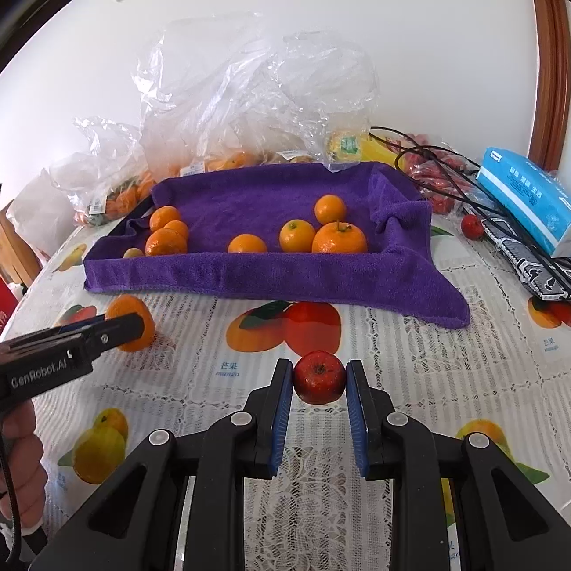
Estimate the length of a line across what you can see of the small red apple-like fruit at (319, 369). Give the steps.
Physical size ~ 2.3 cm
Opposite edges: (319, 350), (319, 404)
Size in the image = 404 - 350 = 54 px
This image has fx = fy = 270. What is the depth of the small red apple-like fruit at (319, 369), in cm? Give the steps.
Depth = focal length * physical size / size in the image = 270 * 2.3 / 54 = 11.5 cm
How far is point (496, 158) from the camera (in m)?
0.251
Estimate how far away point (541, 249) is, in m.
0.212
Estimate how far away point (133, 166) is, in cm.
27.8
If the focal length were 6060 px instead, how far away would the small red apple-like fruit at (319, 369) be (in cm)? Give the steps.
Depth = focal length * physical size / size in the image = 6060 * 2.3 / 54 = 258.1 cm
